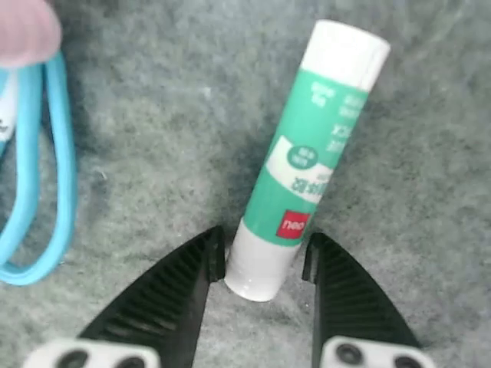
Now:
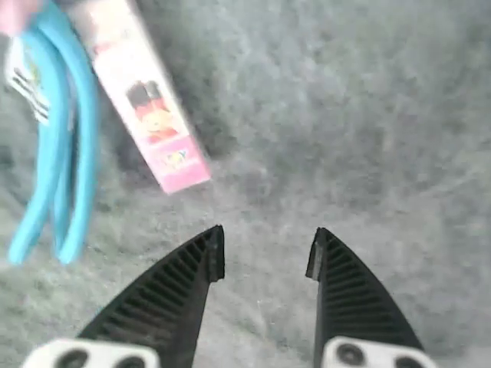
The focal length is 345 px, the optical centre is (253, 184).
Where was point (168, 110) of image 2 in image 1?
moved
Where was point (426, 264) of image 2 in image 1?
[470, 154]
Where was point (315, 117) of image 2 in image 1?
[242, 0]
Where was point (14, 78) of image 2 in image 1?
out of view
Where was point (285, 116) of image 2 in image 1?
[206, 13]
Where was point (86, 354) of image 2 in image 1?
on the gripper
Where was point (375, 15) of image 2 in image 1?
out of view
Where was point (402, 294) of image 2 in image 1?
[455, 208]
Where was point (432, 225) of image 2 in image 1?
[452, 95]
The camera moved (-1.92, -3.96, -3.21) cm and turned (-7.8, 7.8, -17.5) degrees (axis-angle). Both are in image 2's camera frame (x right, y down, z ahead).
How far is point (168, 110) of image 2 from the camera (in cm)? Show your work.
Same point in image 1: it moved, so can't triangulate
Depth by eye ≈ 10.4 cm
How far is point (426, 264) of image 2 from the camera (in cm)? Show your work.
Same point in image 1: (470, 154)
Lens distortion: small
With the camera's turn undone = (470, 154) rotated by (7.8, -7.8, 17.5) degrees = (417, 167)
Shift in y = 167 - 264 = -97 px
Pixels from centre = 167 - 184 = -17 px
Depth = (focal length × move down - pixels from centre × move ahead) / shift = (345 × (-3.96) - (-17) × (-3.21)) / (-97) = (-1366.2 - 54.57) / (-97) = -1420.77 / (-97) = 14.6 cm
